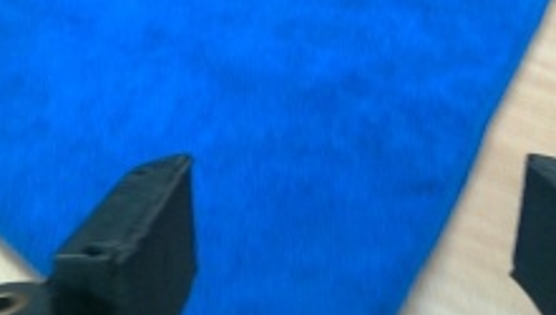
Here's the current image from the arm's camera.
1. Tell me the distance from the viewpoint to the spot at pixel [250, 182]. (Unit: cm)
19.0
2. What's the spatial distance between the spot at pixel [18, 99] and the spot at pixel [86, 74] (cm)?
2.9
3. So how far away from us is the spot at pixel [278, 243] in this picture (cm)?
17.4
4. I need to know which of the spot at pixel [86, 74] and the spot at pixel [119, 202] is farther from the camera.
spot at pixel [86, 74]
5. From the camera's point of view, which is nearer: the spot at pixel [18, 99] or the spot at pixel [406, 283]?
spot at pixel [406, 283]
6. What's the depth of the spot at pixel [66, 114] in this frame (cm)?
22.2
7. Report the point-to-point distance between the spot at pixel [406, 283] and the spot at pixel [66, 114]. (Unit: cm)
14.7
